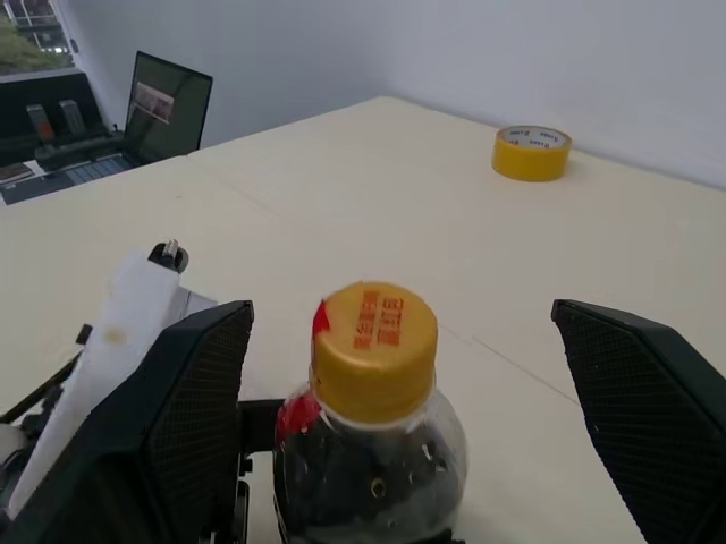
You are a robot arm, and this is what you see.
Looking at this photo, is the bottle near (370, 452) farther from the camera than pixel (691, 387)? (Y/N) Y
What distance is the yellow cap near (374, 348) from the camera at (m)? approximately 0.088 m
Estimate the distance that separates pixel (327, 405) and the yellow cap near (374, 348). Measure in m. approximately 0.019 m
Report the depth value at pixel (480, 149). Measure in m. approximately 0.600 m
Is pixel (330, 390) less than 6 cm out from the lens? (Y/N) N
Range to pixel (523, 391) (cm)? approximately 27.4 cm
